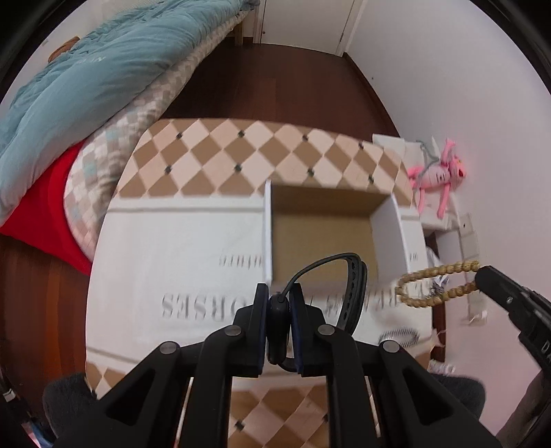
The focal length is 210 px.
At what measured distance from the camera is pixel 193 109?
979mm

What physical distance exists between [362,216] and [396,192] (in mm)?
116

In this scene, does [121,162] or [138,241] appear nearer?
[138,241]

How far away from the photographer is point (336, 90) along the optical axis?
124.0 cm

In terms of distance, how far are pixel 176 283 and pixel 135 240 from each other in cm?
9.4

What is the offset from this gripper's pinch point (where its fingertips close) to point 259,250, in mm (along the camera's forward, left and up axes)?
(156, 24, 13)

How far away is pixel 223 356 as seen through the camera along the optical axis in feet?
0.21

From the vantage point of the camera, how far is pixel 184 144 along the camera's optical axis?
13.17 inches

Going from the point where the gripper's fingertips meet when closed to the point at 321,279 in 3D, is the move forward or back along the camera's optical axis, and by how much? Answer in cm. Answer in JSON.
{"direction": "forward", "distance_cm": 14.8}

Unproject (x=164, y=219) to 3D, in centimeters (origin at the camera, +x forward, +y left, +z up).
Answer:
(28.2, 16.7, 2.3)

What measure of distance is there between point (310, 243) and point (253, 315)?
212 mm

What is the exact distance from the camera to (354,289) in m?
0.11

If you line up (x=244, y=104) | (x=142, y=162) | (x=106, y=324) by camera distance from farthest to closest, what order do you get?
1. (x=244, y=104)
2. (x=142, y=162)
3. (x=106, y=324)

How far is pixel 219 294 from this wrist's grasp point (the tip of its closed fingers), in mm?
153

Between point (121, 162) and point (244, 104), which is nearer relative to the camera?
point (121, 162)

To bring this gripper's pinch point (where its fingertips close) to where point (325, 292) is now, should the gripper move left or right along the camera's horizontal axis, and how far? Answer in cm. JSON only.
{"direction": "right", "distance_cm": 6.7}

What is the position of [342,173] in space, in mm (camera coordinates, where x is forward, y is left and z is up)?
(356, -118, 109)

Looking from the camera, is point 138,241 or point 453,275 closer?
point 138,241

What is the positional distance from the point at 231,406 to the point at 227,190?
0.31 m

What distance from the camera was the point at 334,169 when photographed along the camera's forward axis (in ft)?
1.17

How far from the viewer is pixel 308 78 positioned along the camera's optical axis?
1258 mm

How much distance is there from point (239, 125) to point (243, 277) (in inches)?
11.11

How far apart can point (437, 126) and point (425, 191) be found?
0.36 meters

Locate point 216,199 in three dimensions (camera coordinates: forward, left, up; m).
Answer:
(0.305, 0.090, 0.052)

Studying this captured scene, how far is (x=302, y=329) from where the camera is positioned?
81 mm

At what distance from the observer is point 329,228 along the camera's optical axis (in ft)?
1.01

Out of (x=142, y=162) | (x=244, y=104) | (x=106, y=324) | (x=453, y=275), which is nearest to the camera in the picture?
(x=106, y=324)
